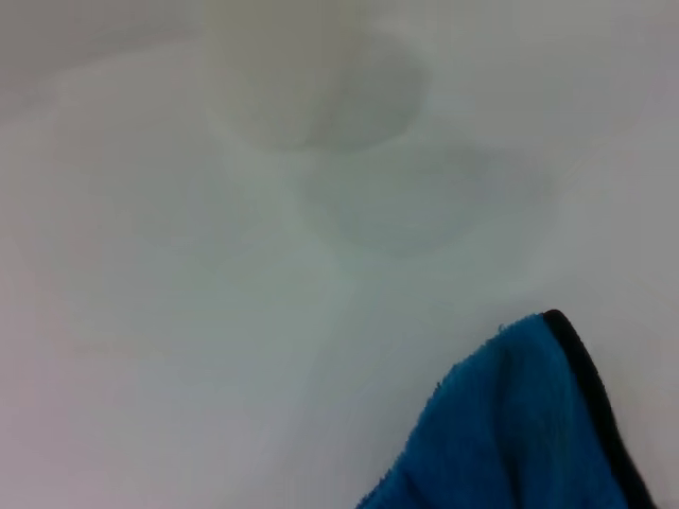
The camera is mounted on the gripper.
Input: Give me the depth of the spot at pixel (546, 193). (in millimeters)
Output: Its depth is about 240 mm.
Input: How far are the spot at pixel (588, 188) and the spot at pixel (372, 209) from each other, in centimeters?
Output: Best guess: 8.0 cm.
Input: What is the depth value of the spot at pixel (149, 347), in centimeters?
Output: It's roughly 23.1 cm from the lens.
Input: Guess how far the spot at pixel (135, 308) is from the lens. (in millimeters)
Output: Around 237 mm.
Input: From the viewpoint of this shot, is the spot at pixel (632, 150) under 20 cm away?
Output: no
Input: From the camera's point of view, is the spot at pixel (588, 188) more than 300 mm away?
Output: no
